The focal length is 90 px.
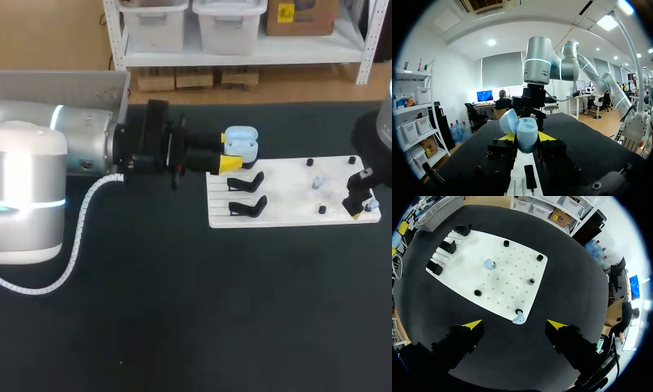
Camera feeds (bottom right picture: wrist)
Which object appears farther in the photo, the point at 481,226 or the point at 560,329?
the point at 481,226

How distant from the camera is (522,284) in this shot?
0.541 ft

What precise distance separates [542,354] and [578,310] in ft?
0.487

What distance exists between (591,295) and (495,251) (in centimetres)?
30.6

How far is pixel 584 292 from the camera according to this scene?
0.199 m

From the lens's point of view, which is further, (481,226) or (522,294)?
(481,226)

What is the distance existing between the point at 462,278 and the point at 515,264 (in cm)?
11.3

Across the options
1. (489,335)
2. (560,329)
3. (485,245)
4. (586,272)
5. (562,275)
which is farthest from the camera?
(586,272)

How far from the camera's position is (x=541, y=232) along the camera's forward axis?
0.208m

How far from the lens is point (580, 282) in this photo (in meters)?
0.202

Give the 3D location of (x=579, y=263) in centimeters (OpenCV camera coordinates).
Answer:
(20.1, -8.9, 21.5)

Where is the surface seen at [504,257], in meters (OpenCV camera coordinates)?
(-0.026, -0.070, 0.169)

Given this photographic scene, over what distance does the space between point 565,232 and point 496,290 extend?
5.401 feet

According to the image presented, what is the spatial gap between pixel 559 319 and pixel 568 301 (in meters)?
0.051

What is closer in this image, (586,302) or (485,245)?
(485,245)

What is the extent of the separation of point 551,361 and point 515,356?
98mm

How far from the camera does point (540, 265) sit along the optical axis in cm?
17.8

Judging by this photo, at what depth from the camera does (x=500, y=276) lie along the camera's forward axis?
0.161 meters

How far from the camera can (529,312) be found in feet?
0.541

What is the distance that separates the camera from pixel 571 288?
0.191 metres

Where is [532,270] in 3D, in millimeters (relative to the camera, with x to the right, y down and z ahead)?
(30, -43, 173)

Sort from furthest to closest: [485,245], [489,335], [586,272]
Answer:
[586,272]
[485,245]
[489,335]

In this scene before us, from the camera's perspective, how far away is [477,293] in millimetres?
142
